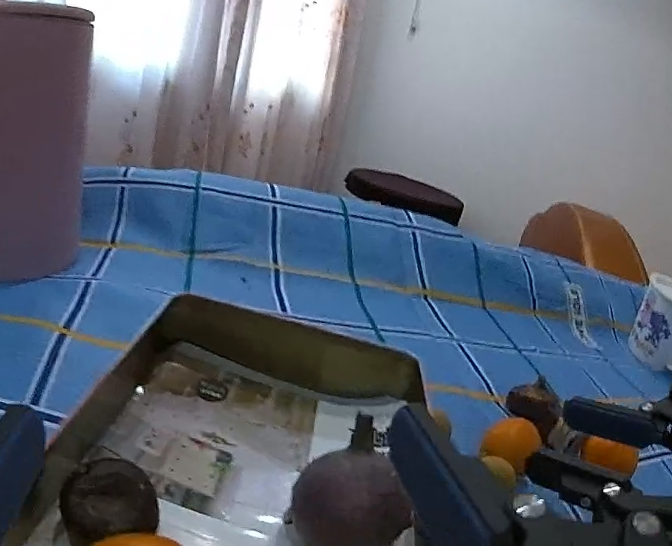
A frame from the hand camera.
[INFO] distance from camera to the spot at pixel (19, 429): 8 centimeters
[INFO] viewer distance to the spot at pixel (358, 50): 253 centimeters
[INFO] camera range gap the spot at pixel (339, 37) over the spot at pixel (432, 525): 212 centimeters
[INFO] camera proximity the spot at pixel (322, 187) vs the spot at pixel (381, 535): the spot at pixel (381, 535)
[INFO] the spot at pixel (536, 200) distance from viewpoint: 247 centimeters
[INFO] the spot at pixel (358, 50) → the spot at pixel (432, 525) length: 279 centimeters
